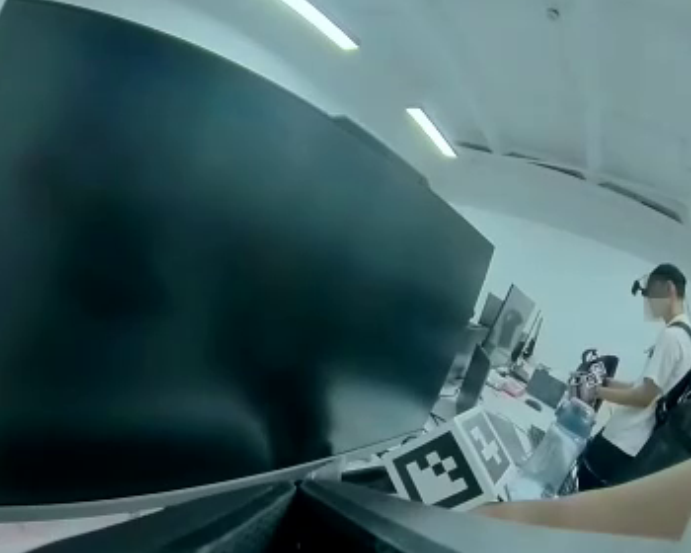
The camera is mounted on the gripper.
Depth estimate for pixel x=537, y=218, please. 426.6 cm
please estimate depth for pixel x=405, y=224 28.4 cm
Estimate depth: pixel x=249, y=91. 16.4 cm
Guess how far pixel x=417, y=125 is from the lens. 441.4 cm
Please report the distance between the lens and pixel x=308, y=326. 23.1 cm
